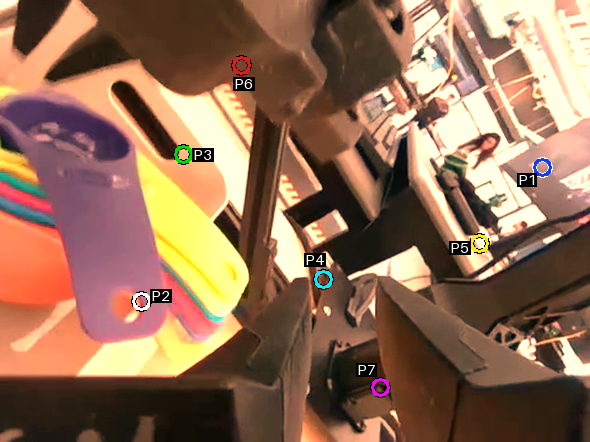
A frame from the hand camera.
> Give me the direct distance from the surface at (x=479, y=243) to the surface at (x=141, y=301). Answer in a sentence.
It's about 70.6 centimetres.
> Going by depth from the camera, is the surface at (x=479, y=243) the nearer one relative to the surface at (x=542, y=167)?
Yes
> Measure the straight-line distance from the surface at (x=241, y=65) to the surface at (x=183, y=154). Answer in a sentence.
The distance is about 20.4 centimetres.
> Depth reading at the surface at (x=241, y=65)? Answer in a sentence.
It's 8.3 centimetres away.
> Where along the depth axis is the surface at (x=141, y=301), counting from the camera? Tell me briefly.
Around 15.5 centimetres.
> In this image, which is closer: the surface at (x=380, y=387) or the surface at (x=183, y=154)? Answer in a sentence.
The surface at (x=183, y=154) sits closer.
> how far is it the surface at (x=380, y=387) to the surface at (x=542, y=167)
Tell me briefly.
Around 77.5 centimetres, point to point.
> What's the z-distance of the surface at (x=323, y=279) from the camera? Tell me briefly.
Close to 47.8 centimetres.
